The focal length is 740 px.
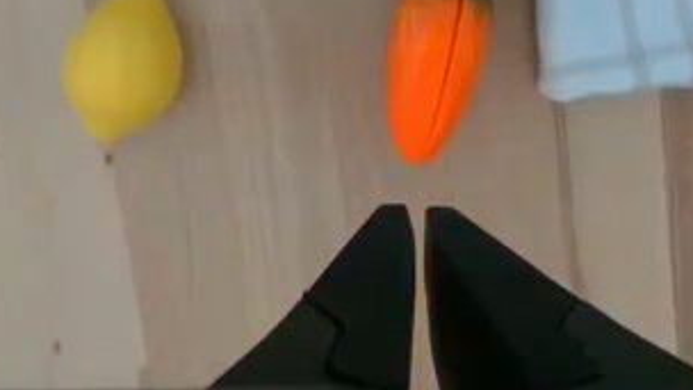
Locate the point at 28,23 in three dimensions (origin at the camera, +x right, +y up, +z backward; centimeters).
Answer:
(-12.8, 6.9, -29.1)

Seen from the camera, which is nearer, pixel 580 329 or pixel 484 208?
pixel 580 329

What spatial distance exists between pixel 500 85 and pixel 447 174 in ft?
0.14

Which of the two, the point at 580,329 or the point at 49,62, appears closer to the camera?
the point at 580,329

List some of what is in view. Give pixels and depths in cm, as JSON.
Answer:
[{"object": "orange carrot", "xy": [436, 62], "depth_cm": 26.7}, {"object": "yellow lemon", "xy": [126, 60], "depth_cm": 26.0}]

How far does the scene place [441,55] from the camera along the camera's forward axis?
266 mm

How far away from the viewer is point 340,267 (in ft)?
0.28

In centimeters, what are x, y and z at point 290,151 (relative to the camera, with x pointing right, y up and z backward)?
(-2.3, 1.8, -30.8)

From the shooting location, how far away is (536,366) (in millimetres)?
64

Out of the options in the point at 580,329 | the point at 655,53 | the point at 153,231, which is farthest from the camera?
the point at 153,231

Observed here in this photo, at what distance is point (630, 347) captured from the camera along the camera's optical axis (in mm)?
67

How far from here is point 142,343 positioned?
1.060ft

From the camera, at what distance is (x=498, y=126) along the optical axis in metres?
0.31

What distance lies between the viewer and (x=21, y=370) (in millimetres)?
323

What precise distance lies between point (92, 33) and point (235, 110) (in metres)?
0.07

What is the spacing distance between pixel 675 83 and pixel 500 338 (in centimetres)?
25.3

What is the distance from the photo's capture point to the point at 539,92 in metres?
0.31

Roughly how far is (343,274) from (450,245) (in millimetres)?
16
